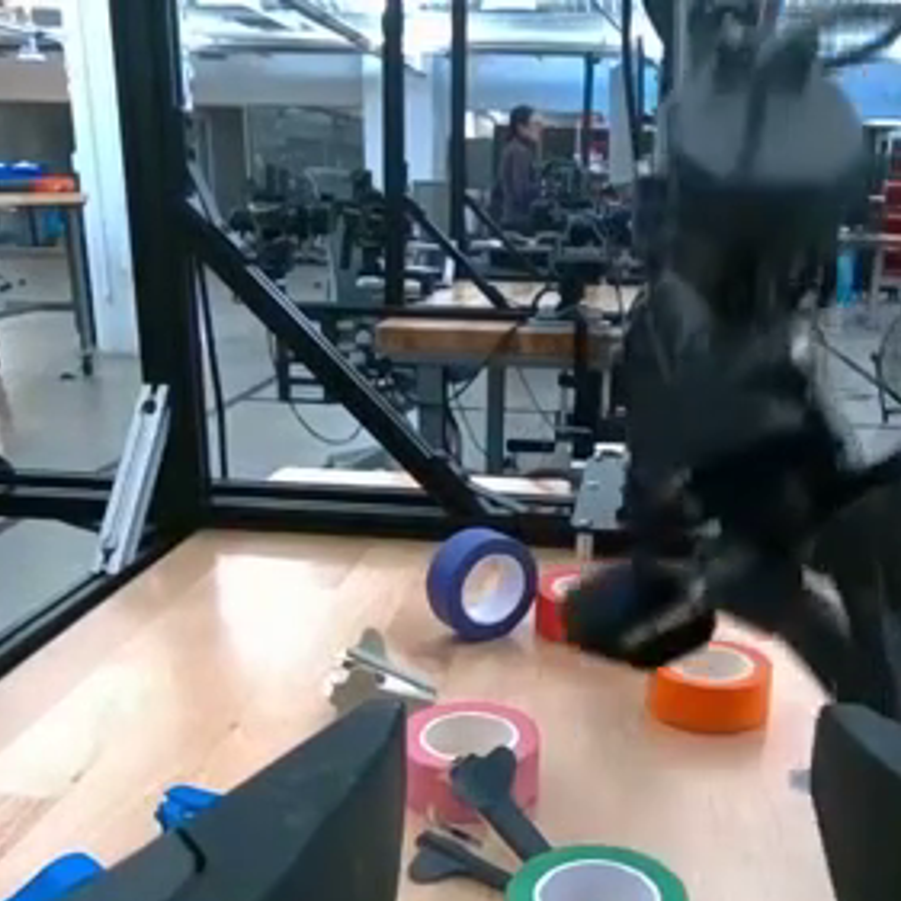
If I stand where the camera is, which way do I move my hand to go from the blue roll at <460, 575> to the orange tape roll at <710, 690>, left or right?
Right.
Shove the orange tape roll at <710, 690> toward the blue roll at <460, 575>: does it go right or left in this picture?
Left.
